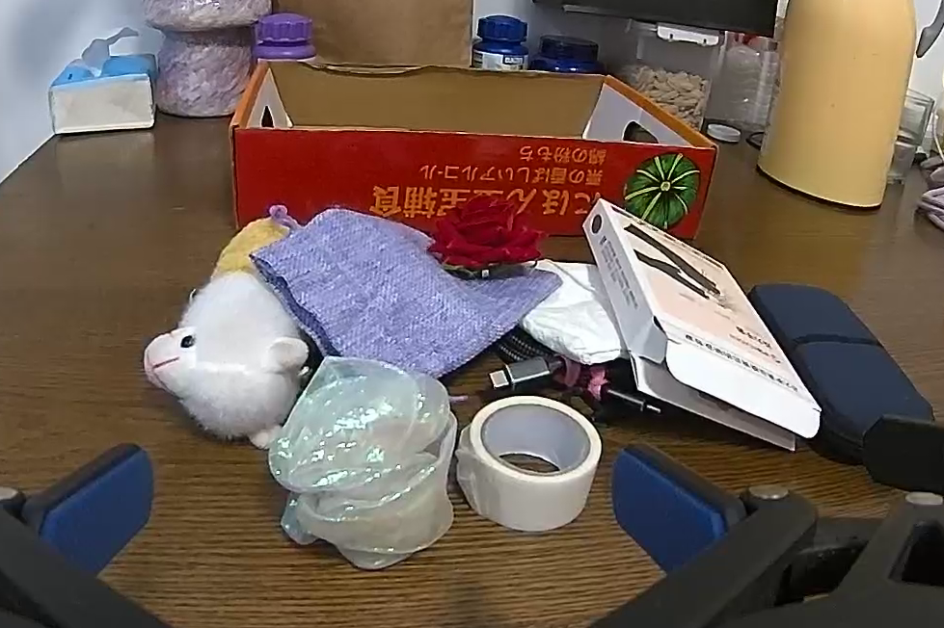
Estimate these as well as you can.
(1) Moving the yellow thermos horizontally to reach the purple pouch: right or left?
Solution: left
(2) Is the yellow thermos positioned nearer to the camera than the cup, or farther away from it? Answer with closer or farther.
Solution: farther
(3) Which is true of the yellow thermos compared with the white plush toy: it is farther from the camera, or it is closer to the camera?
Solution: farther
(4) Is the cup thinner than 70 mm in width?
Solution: yep
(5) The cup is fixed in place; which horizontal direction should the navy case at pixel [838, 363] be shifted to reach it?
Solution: left
